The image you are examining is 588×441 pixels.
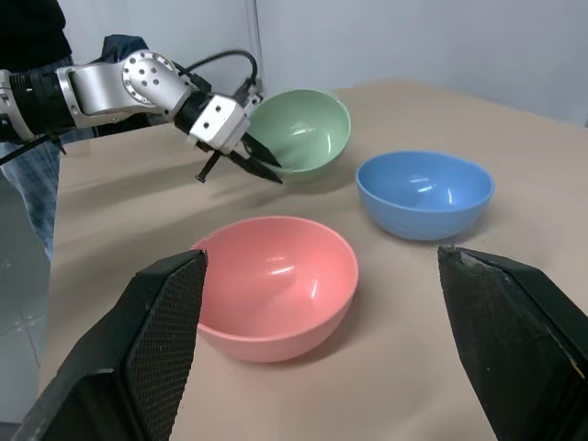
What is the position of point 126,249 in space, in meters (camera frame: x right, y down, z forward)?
(-0.173, 0.031, 0.385)

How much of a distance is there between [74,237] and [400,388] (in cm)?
36.8

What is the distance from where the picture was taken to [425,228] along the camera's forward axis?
317 millimetres

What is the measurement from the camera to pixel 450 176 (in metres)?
0.401

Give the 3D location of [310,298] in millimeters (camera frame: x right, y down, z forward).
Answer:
(17, 63, 293)

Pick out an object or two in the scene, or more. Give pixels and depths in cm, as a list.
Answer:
- person (31, 41): 79.7 cm
- green bowl (303, 130): 49.6 cm

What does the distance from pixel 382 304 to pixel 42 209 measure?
0.930m

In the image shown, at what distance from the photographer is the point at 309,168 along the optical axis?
0.433m

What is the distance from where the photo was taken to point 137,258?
370 mm

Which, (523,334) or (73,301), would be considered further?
(73,301)

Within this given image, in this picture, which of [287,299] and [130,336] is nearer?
[130,336]

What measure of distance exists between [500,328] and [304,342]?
15.5 centimetres

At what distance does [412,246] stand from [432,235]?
29mm

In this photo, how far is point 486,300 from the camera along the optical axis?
77 mm

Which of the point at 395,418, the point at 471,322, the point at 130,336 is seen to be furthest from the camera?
the point at 395,418

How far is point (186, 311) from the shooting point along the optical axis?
84 millimetres

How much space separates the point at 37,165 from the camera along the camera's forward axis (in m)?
0.852

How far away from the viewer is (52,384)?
5.6cm
